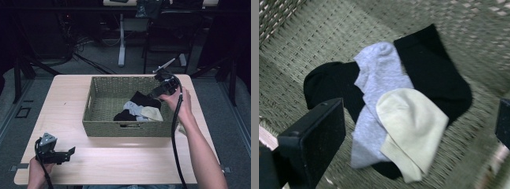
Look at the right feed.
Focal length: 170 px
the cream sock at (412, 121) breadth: 0.08 meters.
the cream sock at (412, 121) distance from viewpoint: 0.23 meters.
